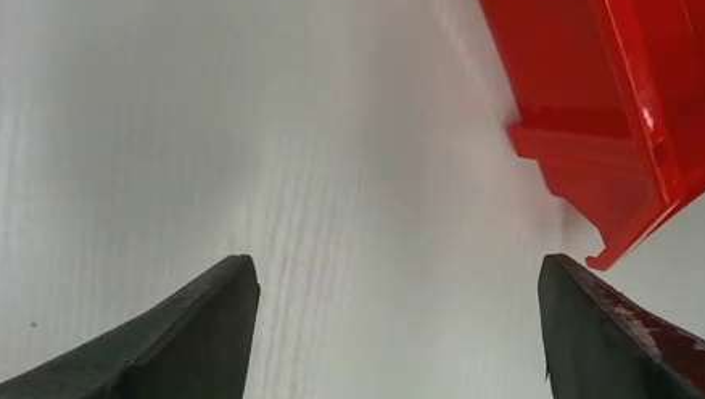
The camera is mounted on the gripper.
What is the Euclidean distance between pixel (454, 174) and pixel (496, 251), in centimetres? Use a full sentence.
As the crow flies, pixel (454, 174) to pixel (496, 251) is 3.9 cm.
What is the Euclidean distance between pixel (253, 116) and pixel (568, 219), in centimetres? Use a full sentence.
As the crow flies, pixel (253, 116) to pixel (568, 219) is 14.3 cm.
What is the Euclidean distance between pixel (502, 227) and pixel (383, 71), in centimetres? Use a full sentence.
As the crow flies, pixel (502, 227) to pixel (383, 71) is 8.2 cm.
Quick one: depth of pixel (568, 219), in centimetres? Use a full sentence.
The range from the camera to pixel (568, 219) is 29.2 cm.
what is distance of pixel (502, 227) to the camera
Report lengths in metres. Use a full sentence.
The estimated depth of pixel (502, 227) from the camera is 0.280 m.
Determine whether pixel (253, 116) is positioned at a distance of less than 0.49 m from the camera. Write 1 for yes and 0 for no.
1
